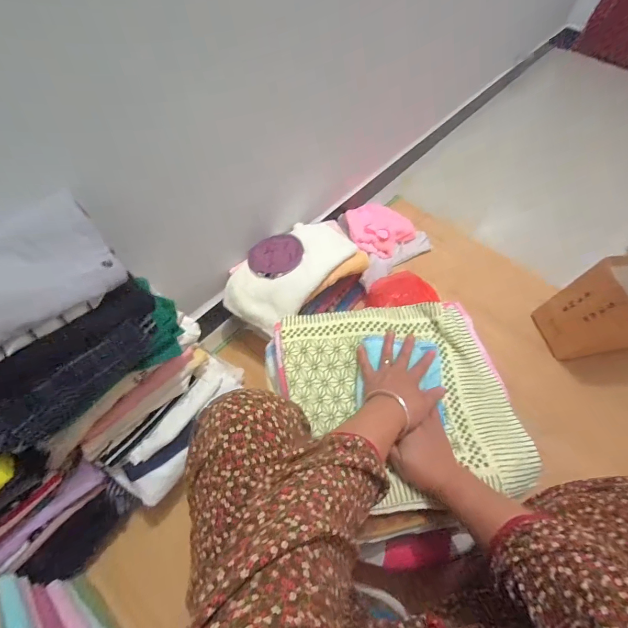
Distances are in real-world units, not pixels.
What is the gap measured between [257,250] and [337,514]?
645mm

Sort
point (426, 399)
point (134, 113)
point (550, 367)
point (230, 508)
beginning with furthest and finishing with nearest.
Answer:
1. point (550, 367)
2. point (134, 113)
3. point (426, 399)
4. point (230, 508)

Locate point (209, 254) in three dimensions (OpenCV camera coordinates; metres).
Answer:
(-0.268, -0.152, 0.854)

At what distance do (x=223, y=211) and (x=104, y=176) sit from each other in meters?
0.261

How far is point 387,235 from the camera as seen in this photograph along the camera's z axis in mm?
1046

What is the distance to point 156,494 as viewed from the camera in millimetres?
605

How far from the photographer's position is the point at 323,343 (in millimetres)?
562

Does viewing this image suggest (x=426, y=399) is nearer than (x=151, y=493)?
Yes

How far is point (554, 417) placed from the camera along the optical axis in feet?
3.908

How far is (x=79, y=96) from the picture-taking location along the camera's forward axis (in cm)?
63.0

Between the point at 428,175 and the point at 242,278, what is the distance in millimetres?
800

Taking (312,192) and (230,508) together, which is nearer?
(230,508)

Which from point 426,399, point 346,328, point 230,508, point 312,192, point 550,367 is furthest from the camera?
point 550,367

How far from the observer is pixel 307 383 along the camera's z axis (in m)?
0.525

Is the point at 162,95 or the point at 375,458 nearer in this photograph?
the point at 375,458

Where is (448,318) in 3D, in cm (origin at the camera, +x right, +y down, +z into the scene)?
(23.8, 0.8, 59.2)

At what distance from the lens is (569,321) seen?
863 millimetres

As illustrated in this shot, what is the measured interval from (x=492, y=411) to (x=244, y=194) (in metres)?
0.734

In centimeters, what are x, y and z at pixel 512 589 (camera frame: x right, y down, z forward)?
(19.6, 27.2, 33.0)

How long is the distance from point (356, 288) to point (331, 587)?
2.551ft

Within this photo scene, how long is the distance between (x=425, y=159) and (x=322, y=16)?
0.550 metres

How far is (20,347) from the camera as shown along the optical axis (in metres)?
0.394

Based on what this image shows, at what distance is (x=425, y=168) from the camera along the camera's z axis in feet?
3.859
